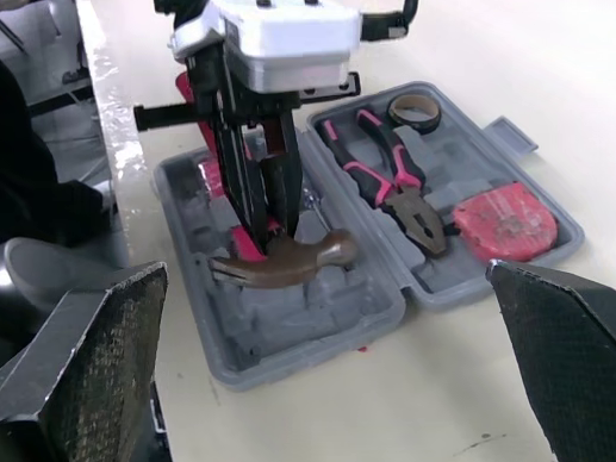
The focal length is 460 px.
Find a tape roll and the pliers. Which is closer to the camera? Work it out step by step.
Tape roll: at (417, 110), depth ≈ 37.8 cm
Pliers: at (389, 186), depth ≈ 32.3 cm
Comparison: 32.3 < 37.8
Answer: pliers
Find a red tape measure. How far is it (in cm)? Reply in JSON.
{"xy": [510, 222], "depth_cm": 29.0}
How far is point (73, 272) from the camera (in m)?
0.45
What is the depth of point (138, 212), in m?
0.36
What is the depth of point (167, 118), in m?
0.24
